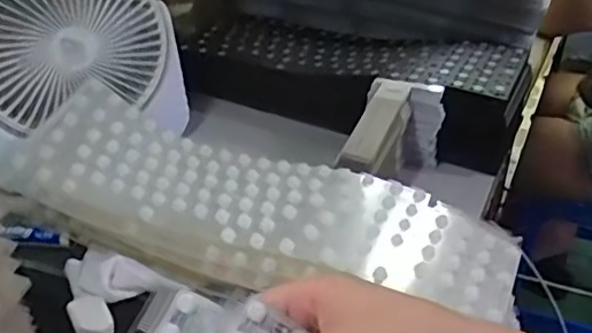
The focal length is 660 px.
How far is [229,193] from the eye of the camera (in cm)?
53.7

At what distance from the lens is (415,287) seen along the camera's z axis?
437 millimetres

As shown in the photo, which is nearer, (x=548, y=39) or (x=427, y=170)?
(x=427, y=170)

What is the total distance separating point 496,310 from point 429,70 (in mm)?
285

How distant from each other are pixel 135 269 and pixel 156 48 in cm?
22.7

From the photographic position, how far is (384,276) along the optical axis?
44.5 centimetres

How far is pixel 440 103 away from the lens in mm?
608

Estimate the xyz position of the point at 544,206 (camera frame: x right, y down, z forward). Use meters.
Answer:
(0.496, 0.079, 1.272)

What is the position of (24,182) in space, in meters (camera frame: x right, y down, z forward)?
(-0.216, 0.012, 0.546)

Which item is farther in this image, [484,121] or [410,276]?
[484,121]

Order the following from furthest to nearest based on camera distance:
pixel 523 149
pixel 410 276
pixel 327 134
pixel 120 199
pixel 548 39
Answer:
1. pixel 523 149
2. pixel 548 39
3. pixel 327 134
4. pixel 120 199
5. pixel 410 276

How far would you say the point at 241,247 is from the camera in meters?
0.478

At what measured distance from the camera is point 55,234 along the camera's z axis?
21.84 inches

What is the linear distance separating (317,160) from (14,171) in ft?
0.993

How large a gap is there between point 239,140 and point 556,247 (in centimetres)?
116.5

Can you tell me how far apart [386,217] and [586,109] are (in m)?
0.968

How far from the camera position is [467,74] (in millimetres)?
638

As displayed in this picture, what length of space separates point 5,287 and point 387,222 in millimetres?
254

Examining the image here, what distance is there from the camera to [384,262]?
450 mm

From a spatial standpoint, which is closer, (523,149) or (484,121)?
(484,121)

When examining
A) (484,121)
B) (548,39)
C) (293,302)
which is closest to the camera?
(293,302)

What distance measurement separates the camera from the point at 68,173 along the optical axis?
1.793 ft

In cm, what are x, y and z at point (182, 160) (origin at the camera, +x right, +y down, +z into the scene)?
(-9.8, -0.5, 57.9)
